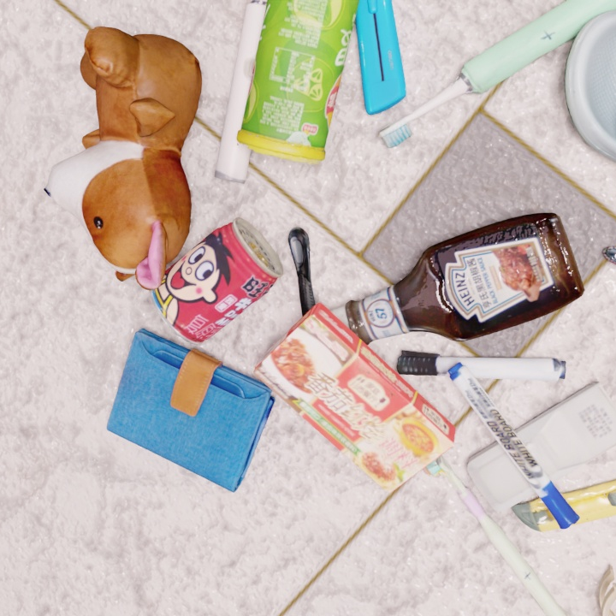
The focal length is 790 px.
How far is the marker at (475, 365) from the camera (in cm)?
62.1
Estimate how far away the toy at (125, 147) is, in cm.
62.3
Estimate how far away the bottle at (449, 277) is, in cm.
60.9
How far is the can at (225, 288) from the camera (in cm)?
64.1
